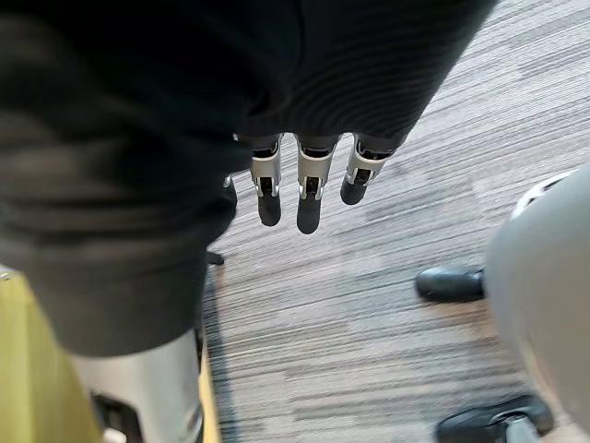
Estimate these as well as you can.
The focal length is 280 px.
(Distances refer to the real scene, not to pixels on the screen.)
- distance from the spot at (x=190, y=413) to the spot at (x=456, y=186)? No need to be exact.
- Approximately 58 centimetres.
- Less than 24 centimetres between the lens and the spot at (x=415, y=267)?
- No.
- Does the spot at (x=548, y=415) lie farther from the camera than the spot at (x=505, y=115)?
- No.
